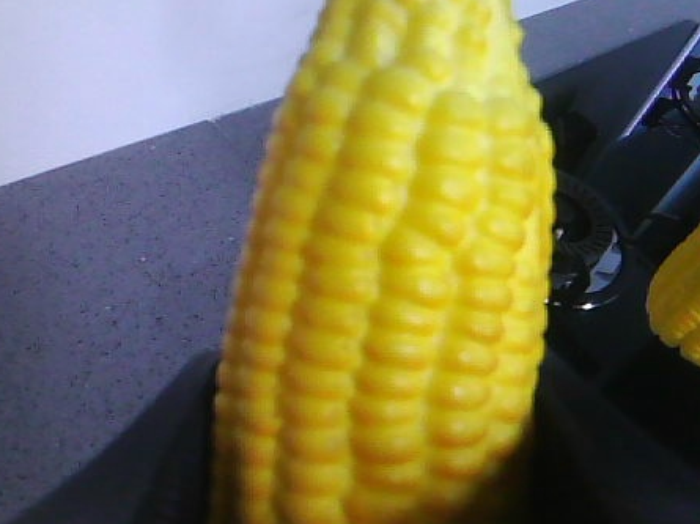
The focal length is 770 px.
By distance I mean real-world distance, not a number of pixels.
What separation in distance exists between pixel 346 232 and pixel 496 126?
22 millimetres

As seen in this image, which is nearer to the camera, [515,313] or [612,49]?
[515,313]

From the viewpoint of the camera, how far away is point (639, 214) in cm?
79.9

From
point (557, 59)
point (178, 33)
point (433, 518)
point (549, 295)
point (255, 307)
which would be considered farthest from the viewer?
point (557, 59)

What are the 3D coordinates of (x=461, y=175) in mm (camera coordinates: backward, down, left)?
(-88, -10, -13)

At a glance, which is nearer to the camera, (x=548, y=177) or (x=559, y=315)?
(x=548, y=177)

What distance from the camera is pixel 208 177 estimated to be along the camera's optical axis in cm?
67.2

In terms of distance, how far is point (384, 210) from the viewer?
0.285 ft

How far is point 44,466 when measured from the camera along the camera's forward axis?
1.621 feet

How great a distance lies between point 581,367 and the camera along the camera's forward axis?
0.642 m

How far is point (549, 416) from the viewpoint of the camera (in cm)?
9.7

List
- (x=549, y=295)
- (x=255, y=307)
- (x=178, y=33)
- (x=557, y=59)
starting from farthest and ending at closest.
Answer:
(x=557, y=59) → (x=549, y=295) → (x=178, y=33) → (x=255, y=307)

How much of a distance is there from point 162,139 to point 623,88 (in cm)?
57.2

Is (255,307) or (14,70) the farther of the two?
(14,70)

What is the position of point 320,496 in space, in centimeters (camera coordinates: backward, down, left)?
(-7.8, 2.3, 0.3)

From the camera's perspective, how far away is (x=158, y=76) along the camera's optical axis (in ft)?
2.068

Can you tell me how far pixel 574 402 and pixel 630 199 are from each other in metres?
0.765

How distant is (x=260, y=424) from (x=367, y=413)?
0.043 ft

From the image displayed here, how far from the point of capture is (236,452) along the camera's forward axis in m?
0.096

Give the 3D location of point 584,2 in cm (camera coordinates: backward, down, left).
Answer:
(-104.7, -36.0, -32.5)

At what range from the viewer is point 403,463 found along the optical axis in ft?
0.299

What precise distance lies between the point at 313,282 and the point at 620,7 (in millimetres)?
1112

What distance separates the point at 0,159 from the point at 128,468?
56.6cm
